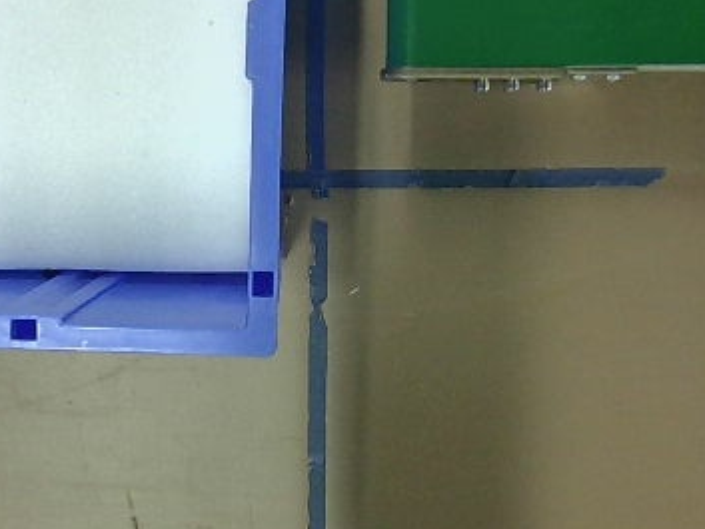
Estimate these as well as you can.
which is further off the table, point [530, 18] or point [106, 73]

Point [530, 18].

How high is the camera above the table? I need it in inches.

20 in.

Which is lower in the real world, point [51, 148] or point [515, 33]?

Point [51, 148].

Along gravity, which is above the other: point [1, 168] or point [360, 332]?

Point [1, 168].

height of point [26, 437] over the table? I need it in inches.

0 in.

